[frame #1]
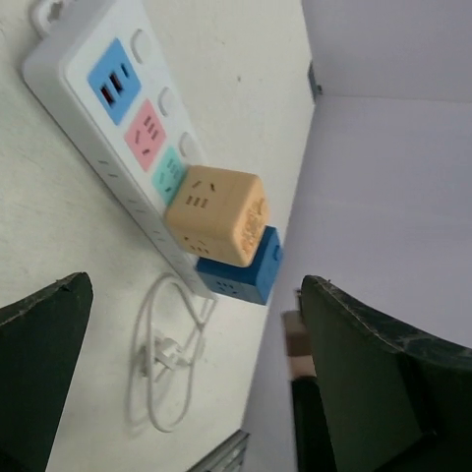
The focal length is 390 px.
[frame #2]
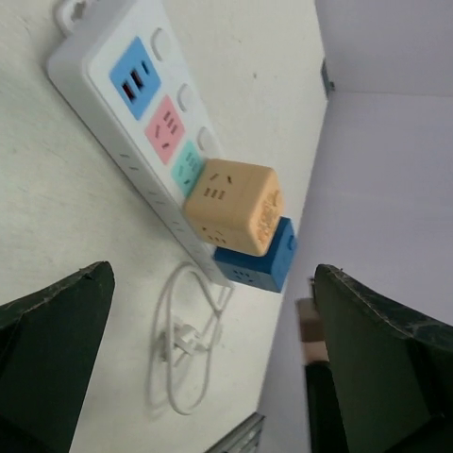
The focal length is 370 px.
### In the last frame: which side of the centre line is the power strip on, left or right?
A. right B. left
B.

